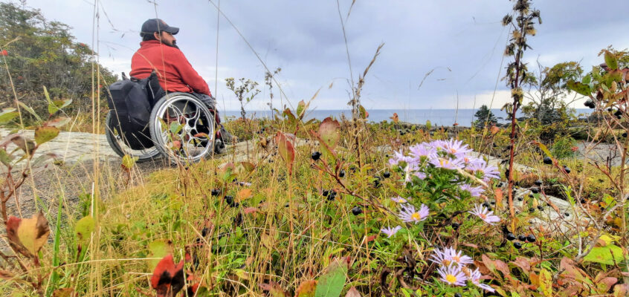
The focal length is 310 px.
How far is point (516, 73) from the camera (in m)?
1.198
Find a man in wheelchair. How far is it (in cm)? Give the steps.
Pixel: (171, 69)
Opposite edges: (141, 29), (229, 142)
Size in the image = √((229 − 141)² + (142 − 29)²) = 143 px
Real size ≈ 123.7 cm
Distance from the camera = focal length × real size / size in the image = 310 × 123.7 / 143 = 268.2 cm
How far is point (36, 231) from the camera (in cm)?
75.8
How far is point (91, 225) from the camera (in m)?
0.803
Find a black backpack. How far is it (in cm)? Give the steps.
Pixel: (134, 108)
Opposite edges: (132, 148), (135, 78)
Size in the image = √((135 − 132)² + (148 − 78)²) = 70 px
Real size ≈ 52.1 cm
Distance from the camera = focal length × real size / size in the image = 310 × 52.1 / 70 = 230.7 cm
